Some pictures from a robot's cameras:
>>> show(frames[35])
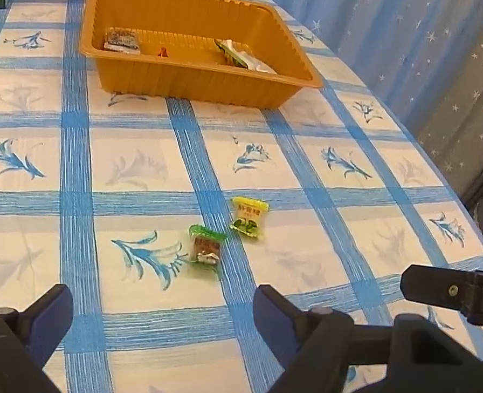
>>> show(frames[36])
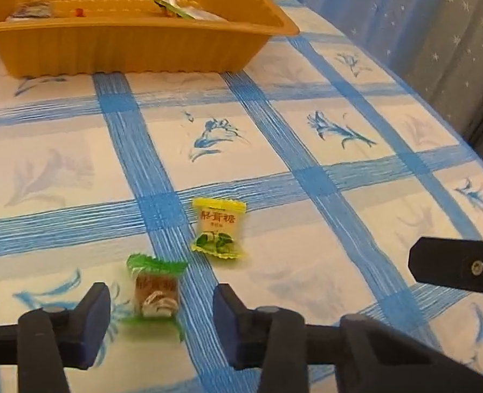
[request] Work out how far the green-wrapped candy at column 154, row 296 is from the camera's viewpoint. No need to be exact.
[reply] 18 centimetres
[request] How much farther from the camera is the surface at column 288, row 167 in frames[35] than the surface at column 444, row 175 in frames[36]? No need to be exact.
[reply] 8 centimetres
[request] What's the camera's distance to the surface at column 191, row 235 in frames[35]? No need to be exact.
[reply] 31 centimetres
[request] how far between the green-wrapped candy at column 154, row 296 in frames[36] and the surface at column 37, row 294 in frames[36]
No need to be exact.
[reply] 6 centimetres
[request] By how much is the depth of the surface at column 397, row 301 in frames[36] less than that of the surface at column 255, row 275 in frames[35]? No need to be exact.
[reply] 8 centimetres
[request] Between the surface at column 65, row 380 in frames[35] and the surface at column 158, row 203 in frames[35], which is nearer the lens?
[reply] the surface at column 65, row 380 in frames[35]
